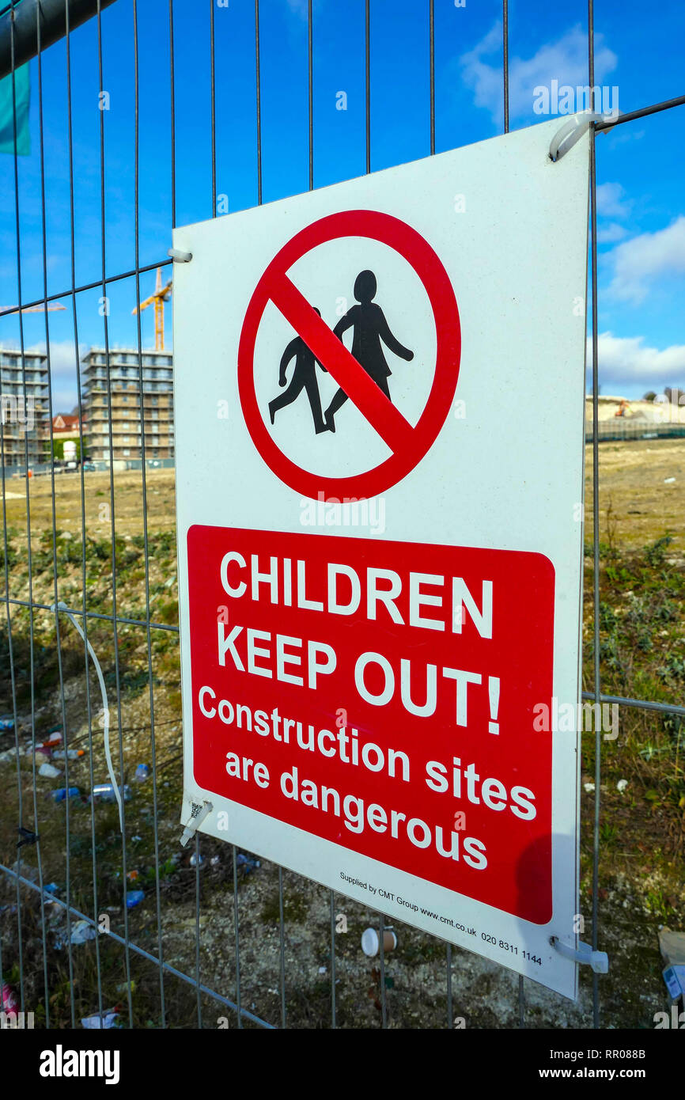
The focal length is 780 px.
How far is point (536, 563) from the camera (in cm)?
36.7
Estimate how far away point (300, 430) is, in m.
0.443
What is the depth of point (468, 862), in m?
0.398
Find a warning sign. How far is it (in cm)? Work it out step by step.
Position in the image: (391, 542)
Edge pixels: (385, 172), (405, 919)
Size in pixels = √((405 - 385)² + (919 - 172)²) = 747 px
True size ≈ 39.3 cm
Depth = focal length × true size / size in pixels = 780 × 39.3 / 747 = 41.0 cm
